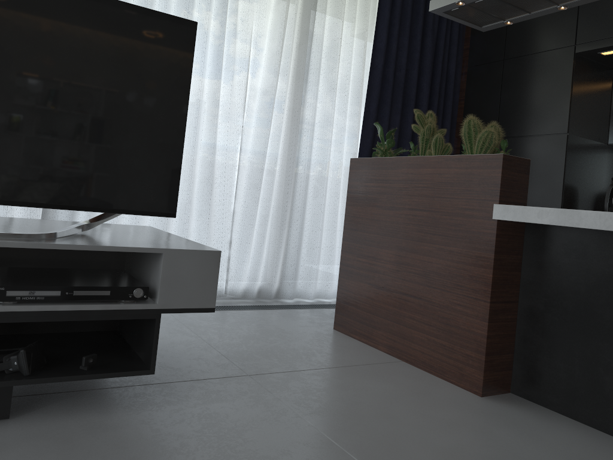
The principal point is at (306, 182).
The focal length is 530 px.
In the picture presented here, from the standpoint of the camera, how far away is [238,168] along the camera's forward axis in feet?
11.2

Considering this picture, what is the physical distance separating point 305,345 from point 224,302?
98 cm

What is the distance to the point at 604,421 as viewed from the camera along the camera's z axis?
184cm

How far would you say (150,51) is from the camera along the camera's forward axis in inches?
71.1

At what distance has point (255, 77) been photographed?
136 inches

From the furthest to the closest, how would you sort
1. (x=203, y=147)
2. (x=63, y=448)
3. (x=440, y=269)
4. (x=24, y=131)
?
(x=203, y=147) > (x=440, y=269) > (x=24, y=131) > (x=63, y=448)

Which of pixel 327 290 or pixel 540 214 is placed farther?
pixel 327 290

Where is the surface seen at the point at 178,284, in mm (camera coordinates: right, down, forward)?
(-404, 321, 1663)

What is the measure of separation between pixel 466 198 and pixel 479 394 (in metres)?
0.78

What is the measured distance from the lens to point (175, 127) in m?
1.86

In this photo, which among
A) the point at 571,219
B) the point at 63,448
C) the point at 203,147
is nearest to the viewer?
the point at 63,448

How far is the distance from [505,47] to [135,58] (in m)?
3.14

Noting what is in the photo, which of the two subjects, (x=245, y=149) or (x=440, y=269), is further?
(x=245, y=149)

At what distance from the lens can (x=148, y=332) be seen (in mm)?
1679

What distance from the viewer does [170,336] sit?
248cm

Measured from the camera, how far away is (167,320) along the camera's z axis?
2.77 meters

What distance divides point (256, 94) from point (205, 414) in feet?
7.45

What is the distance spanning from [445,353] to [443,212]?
60cm

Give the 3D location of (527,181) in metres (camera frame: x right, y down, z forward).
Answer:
(0.92, -0.01, 2.19)

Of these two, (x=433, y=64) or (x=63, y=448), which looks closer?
(x=63, y=448)

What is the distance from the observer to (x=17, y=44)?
5.25 feet

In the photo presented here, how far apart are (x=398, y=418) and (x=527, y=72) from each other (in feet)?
9.55

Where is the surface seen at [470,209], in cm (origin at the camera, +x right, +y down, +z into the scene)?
(69, 11, 222)
